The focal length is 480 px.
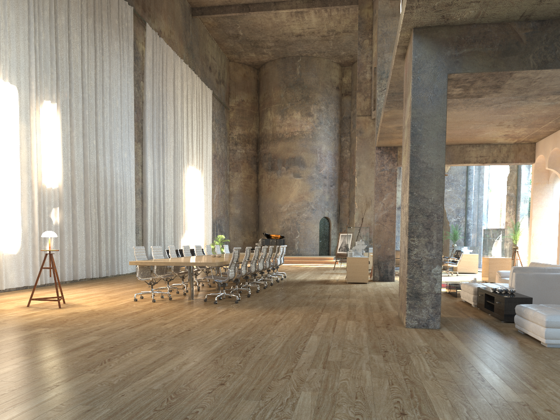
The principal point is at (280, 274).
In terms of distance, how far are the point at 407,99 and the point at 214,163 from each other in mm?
19721

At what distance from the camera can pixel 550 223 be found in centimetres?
1317

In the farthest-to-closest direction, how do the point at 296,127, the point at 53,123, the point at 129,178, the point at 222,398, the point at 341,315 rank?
the point at 296,127, the point at 129,178, the point at 53,123, the point at 341,315, the point at 222,398

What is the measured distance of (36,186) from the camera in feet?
36.2

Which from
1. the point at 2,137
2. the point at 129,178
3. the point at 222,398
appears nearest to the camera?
the point at 222,398

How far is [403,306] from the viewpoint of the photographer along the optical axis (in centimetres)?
662

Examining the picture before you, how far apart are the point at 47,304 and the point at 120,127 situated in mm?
8306

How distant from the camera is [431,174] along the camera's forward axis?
20.3ft

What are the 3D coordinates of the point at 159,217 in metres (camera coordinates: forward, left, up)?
(18.02, 4.52, 2.14)

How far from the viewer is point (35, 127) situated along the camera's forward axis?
35.9 ft

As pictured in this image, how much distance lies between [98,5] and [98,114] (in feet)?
10.1

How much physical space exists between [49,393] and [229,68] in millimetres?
27623

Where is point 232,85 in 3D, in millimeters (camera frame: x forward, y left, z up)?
(28027, 2791, 11077)

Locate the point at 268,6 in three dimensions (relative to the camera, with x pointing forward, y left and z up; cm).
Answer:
(2097, 49, 1172)

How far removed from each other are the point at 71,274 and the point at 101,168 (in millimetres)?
3392

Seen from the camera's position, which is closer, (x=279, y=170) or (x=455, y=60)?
(x=455, y=60)

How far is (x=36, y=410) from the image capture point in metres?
3.17

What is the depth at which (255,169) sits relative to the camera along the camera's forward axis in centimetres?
2935

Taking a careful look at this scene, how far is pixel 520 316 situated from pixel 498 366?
1.91m

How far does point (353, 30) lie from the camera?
2369 cm

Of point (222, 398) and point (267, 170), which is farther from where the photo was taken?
point (267, 170)

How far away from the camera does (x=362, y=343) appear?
5.35 meters

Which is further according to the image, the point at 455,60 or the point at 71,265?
the point at 71,265
